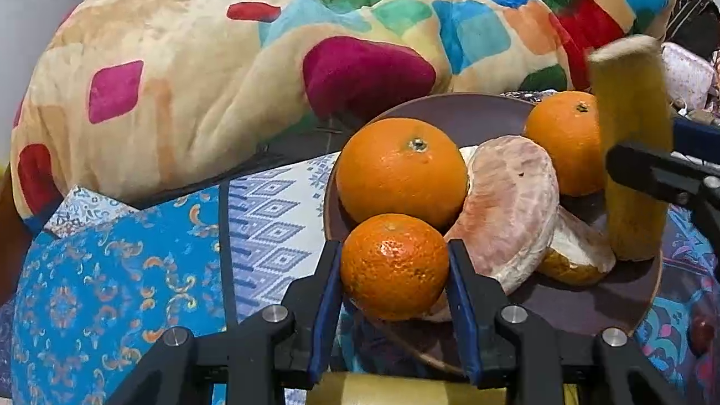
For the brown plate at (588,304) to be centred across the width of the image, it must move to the left.
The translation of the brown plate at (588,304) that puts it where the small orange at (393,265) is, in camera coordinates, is 0.097 metres to the left, 0.040 metres up and 0.043 metres back.
